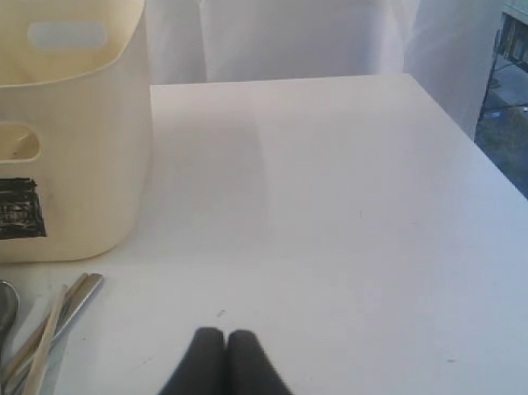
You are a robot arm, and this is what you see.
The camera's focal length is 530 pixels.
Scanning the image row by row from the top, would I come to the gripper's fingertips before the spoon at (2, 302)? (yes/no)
No.

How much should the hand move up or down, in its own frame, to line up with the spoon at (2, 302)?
Down: 10.0 centimeters.

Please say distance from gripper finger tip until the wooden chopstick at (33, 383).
Around 21.2 centimeters.

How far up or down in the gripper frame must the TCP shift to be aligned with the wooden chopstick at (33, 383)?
Down: 11.5 centimeters.

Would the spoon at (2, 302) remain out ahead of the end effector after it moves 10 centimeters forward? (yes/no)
Yes.

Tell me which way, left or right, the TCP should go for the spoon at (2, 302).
Left.

